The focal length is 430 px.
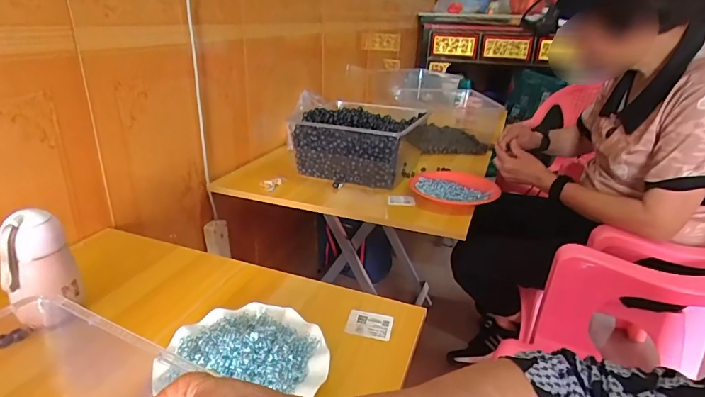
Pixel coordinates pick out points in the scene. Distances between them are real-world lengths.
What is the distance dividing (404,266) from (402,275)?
3.5 centimetres

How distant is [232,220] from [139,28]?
752 mm

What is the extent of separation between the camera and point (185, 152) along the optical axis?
95.9 cm

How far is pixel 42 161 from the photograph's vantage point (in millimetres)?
655

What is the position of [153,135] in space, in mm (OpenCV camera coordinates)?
(-402, -128, 865)

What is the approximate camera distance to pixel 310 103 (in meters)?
1.419

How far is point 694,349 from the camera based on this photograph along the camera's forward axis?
0.956 m

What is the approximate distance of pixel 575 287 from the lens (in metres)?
0.775

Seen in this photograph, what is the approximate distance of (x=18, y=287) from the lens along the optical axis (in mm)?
494

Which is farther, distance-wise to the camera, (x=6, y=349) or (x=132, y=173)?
(x=132, y=173)

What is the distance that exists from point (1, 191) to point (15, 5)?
0.856 feet

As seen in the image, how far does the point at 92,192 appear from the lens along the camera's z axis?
2.454ft

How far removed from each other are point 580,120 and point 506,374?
107.8cm

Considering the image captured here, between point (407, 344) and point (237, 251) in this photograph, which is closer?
point (407, 344)

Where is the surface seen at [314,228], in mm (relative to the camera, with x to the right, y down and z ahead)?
(-128, 102, 1472)

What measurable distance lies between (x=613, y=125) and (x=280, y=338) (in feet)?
2.779

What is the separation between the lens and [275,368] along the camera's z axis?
0.464 meters

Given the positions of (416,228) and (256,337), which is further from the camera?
(416,228)

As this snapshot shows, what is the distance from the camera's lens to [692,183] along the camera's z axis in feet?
2.507

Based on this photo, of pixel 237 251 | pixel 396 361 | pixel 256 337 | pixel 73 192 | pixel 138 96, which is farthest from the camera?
pixel 237 251

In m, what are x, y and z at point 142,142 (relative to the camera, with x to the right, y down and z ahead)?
(-0.413, -0.111, 0.843)

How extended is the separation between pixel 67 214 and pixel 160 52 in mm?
349

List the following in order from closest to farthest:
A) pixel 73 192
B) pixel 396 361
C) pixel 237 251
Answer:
1. pixel 396 361
2. pixel 73 192
3. pixel 237 251
